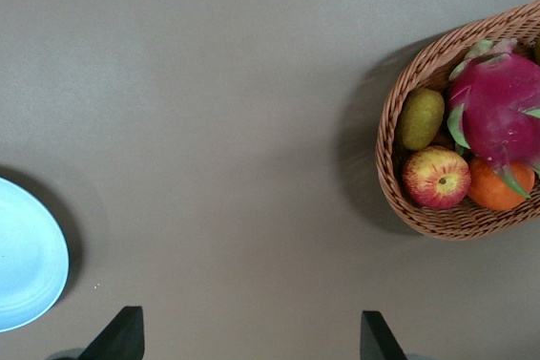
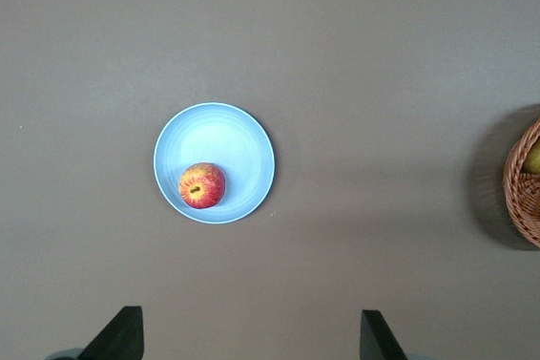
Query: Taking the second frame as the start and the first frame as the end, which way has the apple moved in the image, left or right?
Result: Right.
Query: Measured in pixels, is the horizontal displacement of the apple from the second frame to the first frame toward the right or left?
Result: Right.
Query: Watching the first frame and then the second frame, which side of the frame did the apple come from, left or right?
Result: Right.
